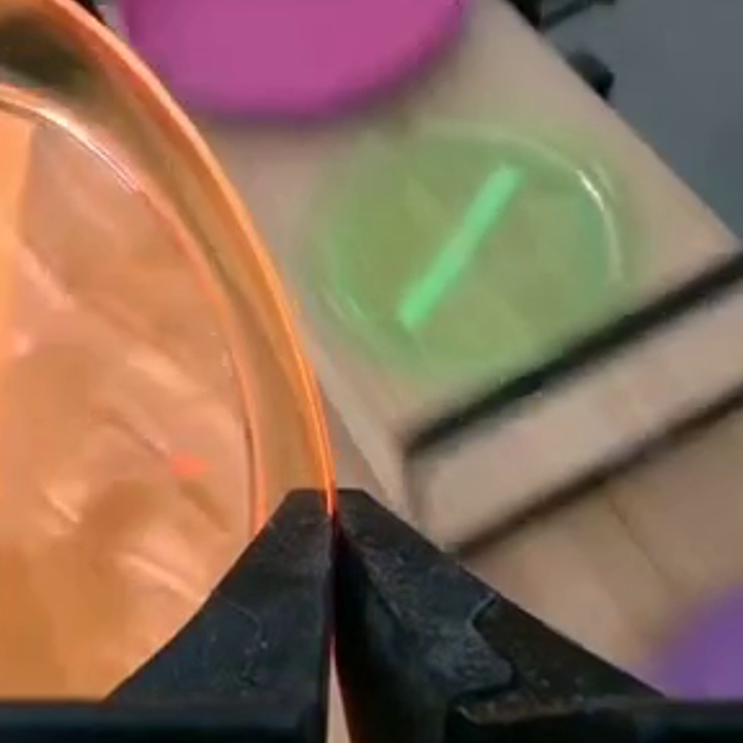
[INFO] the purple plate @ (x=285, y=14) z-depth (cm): 44.7
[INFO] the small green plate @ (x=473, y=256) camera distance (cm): 39.6
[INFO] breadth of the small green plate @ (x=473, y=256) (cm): 14.9
